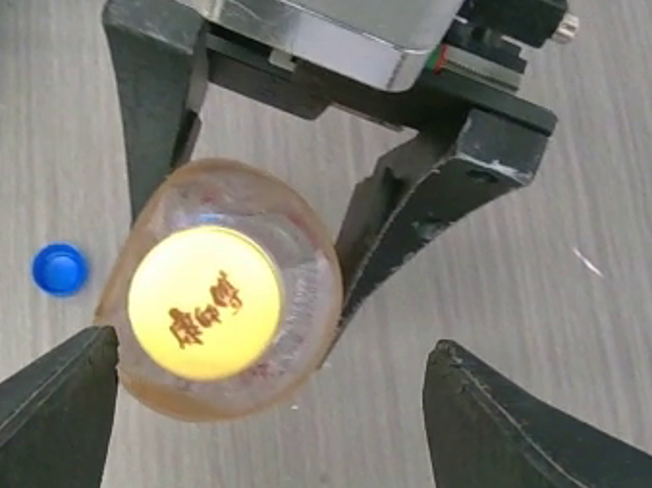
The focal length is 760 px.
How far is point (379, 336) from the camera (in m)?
0.462
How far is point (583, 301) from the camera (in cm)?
48.3
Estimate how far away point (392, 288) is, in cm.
47.0
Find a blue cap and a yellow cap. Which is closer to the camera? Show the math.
Blue cap: at (60, 269), depth ≈ 44.2 cm
Yellow cap: at (207, 288), depth ≈ 14.5 cm
Comparison: 14.5 < 44.2
Closer: yellow cap
